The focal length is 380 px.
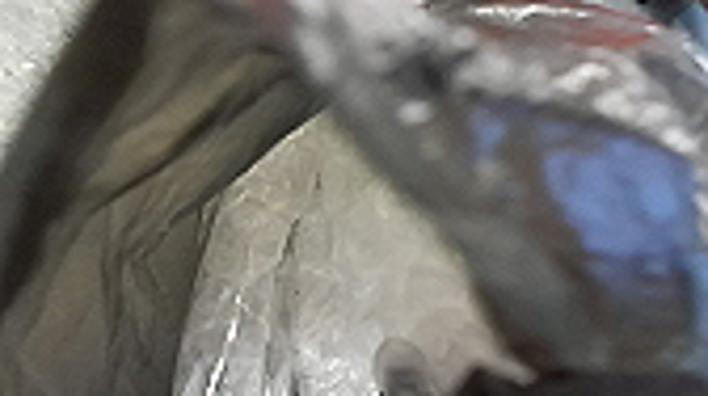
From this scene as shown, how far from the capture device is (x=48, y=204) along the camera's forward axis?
0.142 meters

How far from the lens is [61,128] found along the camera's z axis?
5.85 inches

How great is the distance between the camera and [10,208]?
13.6 centimetres

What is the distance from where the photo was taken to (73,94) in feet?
0.498

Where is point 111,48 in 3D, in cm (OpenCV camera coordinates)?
(-8.7, -5.4, 13.7)

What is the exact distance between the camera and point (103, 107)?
13.2cm

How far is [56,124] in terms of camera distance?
0.157 metres

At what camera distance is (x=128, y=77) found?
131mm

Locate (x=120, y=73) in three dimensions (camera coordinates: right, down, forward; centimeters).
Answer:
(-8.0, -4.3, 13.1)

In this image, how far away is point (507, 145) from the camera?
106 millimetres

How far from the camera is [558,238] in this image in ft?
0.326
